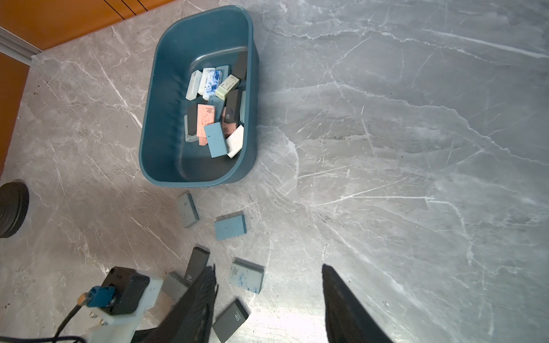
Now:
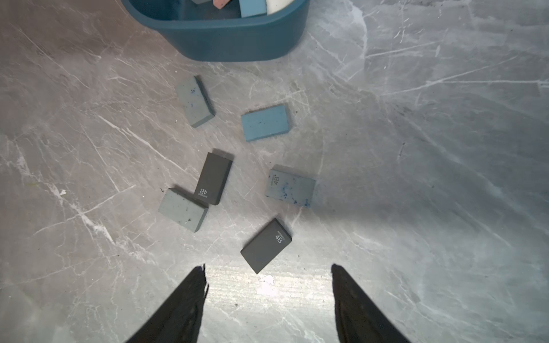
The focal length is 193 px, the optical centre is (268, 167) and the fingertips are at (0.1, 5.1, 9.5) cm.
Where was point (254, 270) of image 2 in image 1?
[221, 341]
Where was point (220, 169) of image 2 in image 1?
[200, 261]
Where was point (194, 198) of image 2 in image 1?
[183, 281]
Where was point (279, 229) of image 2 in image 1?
[237, 309]
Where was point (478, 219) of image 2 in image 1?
[386, 311]
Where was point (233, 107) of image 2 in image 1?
[211, 213]
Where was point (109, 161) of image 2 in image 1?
[135, 249]
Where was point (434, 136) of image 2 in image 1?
[349, 239]
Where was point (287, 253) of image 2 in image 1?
[245, 328]
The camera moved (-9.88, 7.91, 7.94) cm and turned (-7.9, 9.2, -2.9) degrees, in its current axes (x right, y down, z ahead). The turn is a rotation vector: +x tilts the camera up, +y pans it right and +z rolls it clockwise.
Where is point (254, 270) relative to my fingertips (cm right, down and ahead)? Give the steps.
In image 1: (221, 341)
Lens distortion: small
With the camera's turn undone = (221, 341) rotated by (7.9, -9.2, 2.9) degrees = (186, 302)
Parallax in x = 186 − 254 = -68 px
Pixels from centre = 186 − 268 = -82 px
Depth = (focal length × move right − pixels from centre × move ahead) ÷ parallax = (193 × (-9.88) − (-82) × 7.94) ÷ (-68) = (-1906.84 − (-651.08)) ÷ (-68) = -1255.76 ÷ (-68) = 18.5 cm
Right of the camera ≈ -1.3 cm
Down from the camera ≈ 9.3 cm
From the fingertips = (right, down, depth) − fingertips = (-1.3, 9.3, 18.5) − (0.1, 5.1, 9.5) = (-1.4, 4.2, 9.0) cm
Would closing now pinch that exact spot? no
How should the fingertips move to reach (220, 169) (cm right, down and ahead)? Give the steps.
In image 1: (200, 261)
Lens distortion: small, but non-square pixels can throw off triangulation
Depth by eye ≈ 19.0 cm
Right of the camera = (x − centre x) × depth ÷ focal length = (220 − 268) × 19.0 ÷ 193 = -4.7 cm
Down from the camera = (y − centre y) × depth ÷ focal length = (169 − 167) × 19.0 ÷ 193 = 0.2 cm
From the fingertips = (right, down, depth) − fingertips = (-4.7, 0.2, 19.0) − (0.1, 5.1, 9.5) = (-4.8, -4.9, 9.5) cm
Would closing now pinch that exact spot? no
